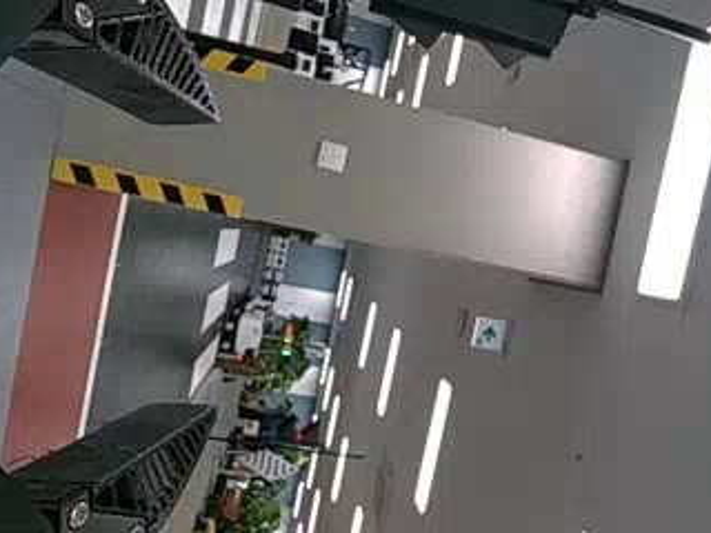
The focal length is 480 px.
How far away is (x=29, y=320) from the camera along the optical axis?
2.408 metres

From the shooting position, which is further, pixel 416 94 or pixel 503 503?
pixel 416 94

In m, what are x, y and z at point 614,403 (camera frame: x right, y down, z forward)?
(1.234, 0.653, 2.186)

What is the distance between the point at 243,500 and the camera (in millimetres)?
9465

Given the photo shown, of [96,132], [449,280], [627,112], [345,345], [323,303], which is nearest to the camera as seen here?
[96,132]

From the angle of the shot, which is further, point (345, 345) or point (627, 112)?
point (345, 345)

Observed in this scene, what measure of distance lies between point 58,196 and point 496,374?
2.938 metres

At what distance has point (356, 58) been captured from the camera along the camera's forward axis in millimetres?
7786

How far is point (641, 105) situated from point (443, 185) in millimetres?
1172

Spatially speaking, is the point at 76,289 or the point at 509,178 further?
the point at 76,289

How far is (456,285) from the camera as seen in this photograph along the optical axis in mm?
4834

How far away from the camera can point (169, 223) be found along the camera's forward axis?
4.296 meters

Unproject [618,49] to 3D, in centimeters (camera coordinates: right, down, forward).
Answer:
(156.4, -129.0, 270.7)

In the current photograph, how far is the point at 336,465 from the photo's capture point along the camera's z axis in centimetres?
834.2

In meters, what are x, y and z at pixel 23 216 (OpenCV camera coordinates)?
(-1.327, -0.201, 2.035)

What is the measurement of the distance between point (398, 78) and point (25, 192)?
21.268 ft

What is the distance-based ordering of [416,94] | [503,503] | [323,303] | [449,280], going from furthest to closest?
[323,303], [416,94], [449,280], [503,503]

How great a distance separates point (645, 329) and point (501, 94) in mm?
3098

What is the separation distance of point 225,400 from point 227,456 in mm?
1300

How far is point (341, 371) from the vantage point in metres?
9.168

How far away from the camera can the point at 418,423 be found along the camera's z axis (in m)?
5.095

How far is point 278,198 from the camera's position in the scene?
7.396 ft

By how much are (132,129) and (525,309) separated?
2.576 metres
